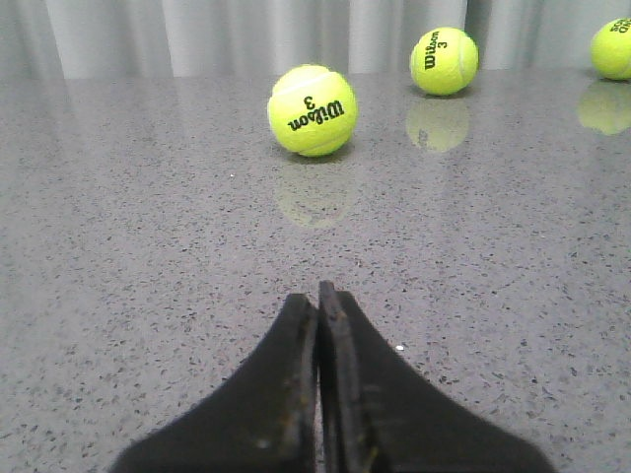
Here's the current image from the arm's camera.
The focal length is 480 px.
- real distance pixel (136, 405) to pixel (102, 261): 0.106 meters
- real distance pixel (412, 159) to pixel (343, 185): 0.070 meters
- real distance pixel (489, 298) to pixel (298, 187): 0.154 meters
- pixel (489, 298) depth from viewpoint: 0.222 meters
- pixel (412, 159) or pixel (102, 261) in front: pixel (102, 261)
- pixel (298, 187) depth (from camera): 0.332 meters
